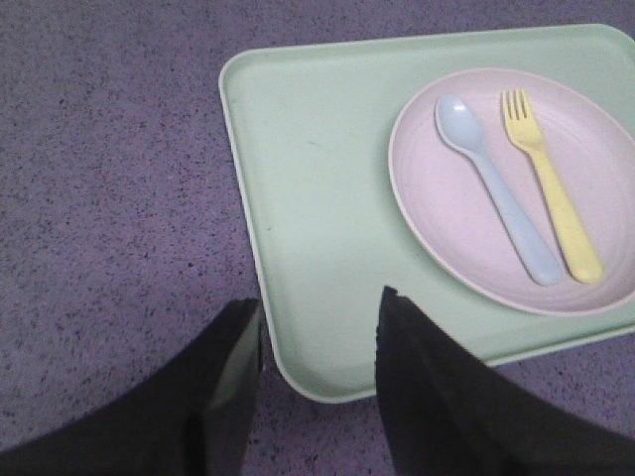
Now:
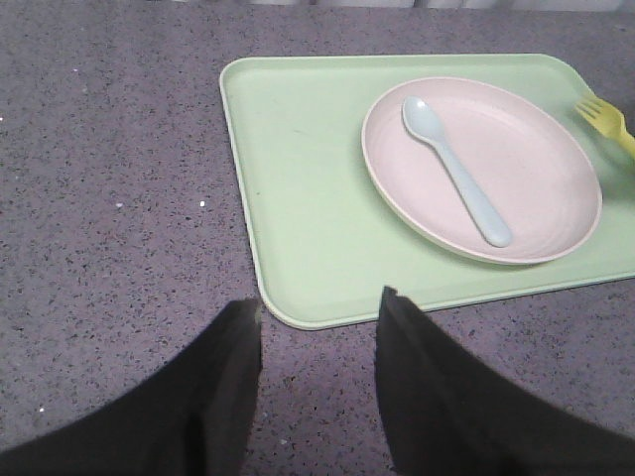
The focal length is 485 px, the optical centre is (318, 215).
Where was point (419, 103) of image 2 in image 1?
[456, 103]
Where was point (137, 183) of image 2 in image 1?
[130, 223]
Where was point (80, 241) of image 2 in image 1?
[69, 303]
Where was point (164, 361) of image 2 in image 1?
hidden
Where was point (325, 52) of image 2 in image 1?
[342, 31]
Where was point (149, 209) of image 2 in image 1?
[145, 256]
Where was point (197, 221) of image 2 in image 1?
[201, 268]
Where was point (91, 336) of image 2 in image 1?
hidden
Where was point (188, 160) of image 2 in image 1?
[186, 188]
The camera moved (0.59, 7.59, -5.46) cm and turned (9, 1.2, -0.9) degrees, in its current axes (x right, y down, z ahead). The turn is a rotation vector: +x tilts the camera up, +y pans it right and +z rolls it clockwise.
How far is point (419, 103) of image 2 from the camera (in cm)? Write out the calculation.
Match in image 1: (456, 103)
Lens distortion: small
Without the rotation = (456, 103) rotated by (-9, -1.2, 0.9) degrees = (443, 183)
Parallax in y = 183 − 103 = 80 px
Pixels from centre = 183 − 215 = -32 px
Depth = (focal length × move down − pixels from centre × move ahead) / parallax = (485 × 7.59 − (-32) × (-5.46)) / 80 = (3681.15 − 174.72) / 80 = 3506.43 / 80 = 43.8 cm
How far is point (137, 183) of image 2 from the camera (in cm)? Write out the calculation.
Match in image 1: (130, 223)
Lens distortion: small
Without the rotation = (130, 223) rotated by (-9, -1.2, 0.9) degrees = (115, 297)
Parallax in y = 297 − 183 = 114 px
Pixels from centre = 297 − 215 = 82 px
Depth = (focal length × move down − pixels from centre × move ahead) / parallax = (485 × 7.59 − 82 × (-5.46)) / 114 = (3681.15 − (-447.72)) / 114 = 4128.87 / 114 = 36.2 cm
